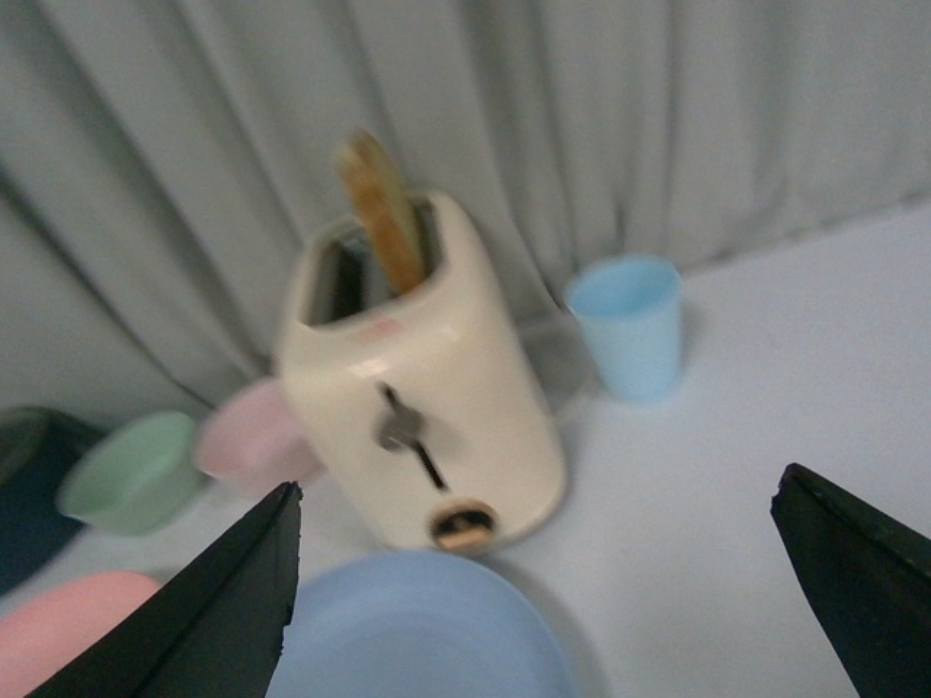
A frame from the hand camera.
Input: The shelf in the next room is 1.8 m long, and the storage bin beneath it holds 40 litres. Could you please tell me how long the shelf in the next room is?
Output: 1.8 m long
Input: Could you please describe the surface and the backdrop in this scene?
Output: The things are on a plain white surface in front of a pale grey curtain.
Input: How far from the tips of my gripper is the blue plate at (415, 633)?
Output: 297 mm
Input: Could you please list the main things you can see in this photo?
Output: There is a cream toaster with bread in it, a light blue cup, a blue plate, a green bowl, a pink bowl, a salmon-pink dish and a dark object at the left edge.
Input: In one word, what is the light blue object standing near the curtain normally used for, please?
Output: Drinking
